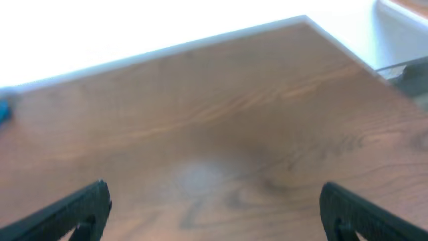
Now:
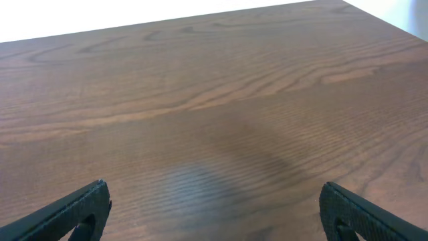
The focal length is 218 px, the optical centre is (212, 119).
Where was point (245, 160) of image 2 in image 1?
[230, 153]
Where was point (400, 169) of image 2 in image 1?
[315, 153]
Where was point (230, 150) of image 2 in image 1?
[221, 147]
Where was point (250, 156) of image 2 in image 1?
[233, 150]
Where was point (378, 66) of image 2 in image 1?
[321, 82]
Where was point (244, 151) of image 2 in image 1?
[229, 147]
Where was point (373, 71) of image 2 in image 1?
[317, 86]
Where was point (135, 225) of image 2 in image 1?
[174, 190]
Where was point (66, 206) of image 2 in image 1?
on the gripper
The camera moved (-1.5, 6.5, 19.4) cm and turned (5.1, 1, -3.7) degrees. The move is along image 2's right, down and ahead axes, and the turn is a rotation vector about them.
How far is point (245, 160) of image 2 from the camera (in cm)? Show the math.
Same point in image 1: (230, 153)
Lens distortion: small
Without the rotation = (230, 153) rotated by (-5.1, -1, 3.7) degrees = (224, 174)
Disparity in x = 224 - 245 = -21 px
Pixels from centre = 224 - 212 = 12 px
Depth = (focal length * move right - pixels from centre * move ahead) / disparity = (218 * (-1.5) - 12 * 19.4) / (-21) = (-327 - 232.8) / (-21) = -559.8 / (-21) = 26.7 cm
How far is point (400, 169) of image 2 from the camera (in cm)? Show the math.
Same point in image 1: (315, 153)
Lens distortion: small
Without the rotation = (315, 153) rotated by (-5.1, -1, 3.7) degrees = (309, 179)
Disparity in x = 309 - 400 = -91 px
Pixels from centre = 309 - 212 = 97 px
Depth = (focal length * move right - pixels from centre * move ahead) / disparity = (218 * (-1.5) - 97 * 19.4) / (-91) = (-327 - 1881.8) / (-91) = -2208.8 / (-91) = 24.3 cm
